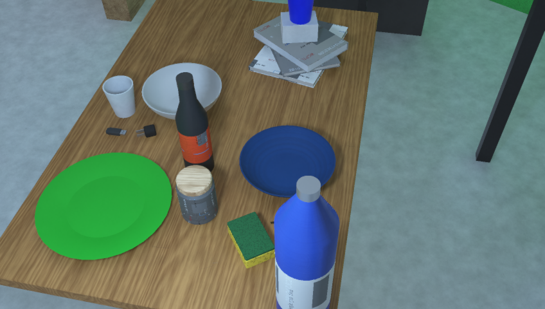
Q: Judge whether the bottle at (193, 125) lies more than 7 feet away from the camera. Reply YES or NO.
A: NO.
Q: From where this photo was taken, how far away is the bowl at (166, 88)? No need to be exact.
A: 4 feet.
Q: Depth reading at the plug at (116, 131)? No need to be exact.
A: 4 feet.
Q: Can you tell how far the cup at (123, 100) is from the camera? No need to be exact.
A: 4 feet.
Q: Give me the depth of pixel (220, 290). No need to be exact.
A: 3 feet.
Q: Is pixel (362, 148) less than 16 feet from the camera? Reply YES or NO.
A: YES.
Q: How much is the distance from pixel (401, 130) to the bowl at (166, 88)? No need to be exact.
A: 4 feet.
